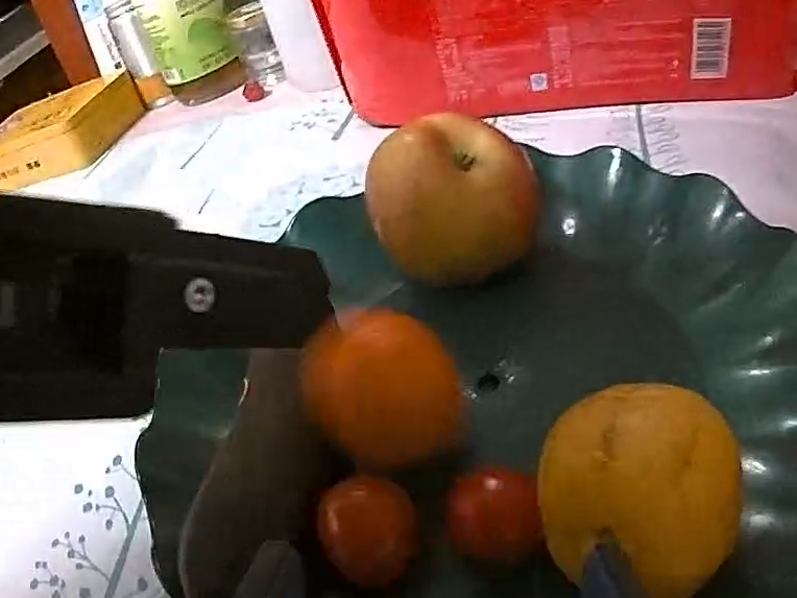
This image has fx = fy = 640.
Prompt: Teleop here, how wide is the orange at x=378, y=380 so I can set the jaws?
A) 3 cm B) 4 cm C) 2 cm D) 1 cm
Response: B

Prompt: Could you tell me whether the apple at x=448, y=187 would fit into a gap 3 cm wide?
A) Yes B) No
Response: B

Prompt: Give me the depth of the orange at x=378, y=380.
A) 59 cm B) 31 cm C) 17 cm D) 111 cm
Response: C

